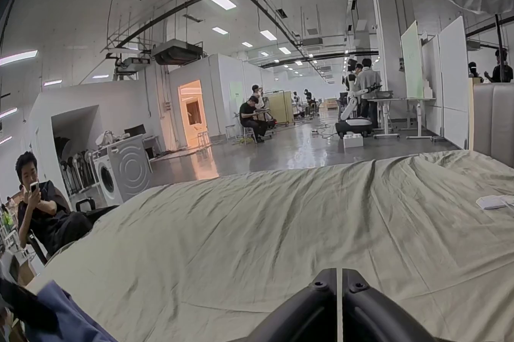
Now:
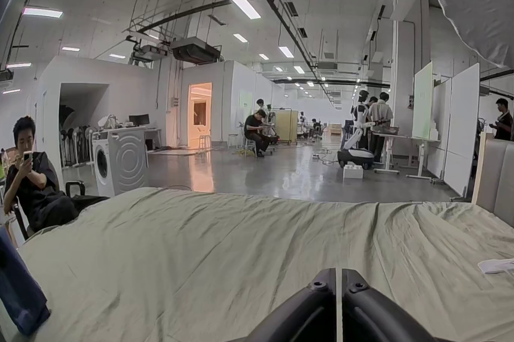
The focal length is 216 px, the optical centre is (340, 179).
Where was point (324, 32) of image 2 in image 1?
[303, 9]
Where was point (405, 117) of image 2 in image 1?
[398, 79]
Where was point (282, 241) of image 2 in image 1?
[283, 204]
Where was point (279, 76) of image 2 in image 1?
[266, 61]
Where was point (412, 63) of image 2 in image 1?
[397, 26]
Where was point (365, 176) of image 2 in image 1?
[366, 143]
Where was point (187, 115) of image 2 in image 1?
[181, 117]
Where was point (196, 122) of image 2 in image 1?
[192, 121]
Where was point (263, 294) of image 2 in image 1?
[267, 250]
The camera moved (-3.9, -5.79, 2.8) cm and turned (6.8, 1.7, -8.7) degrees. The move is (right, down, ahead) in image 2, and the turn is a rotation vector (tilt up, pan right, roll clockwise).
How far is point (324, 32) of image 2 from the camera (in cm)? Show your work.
Match in image 1: (303, 9)
Lens distortion: too large to triangulate
Depth by eye ~ 644.0 cm
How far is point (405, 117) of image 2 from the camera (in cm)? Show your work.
Match in image 1: (398, 79)
Lens distortion: too large to triangulate
Depth by eye ~ 552.7 cm
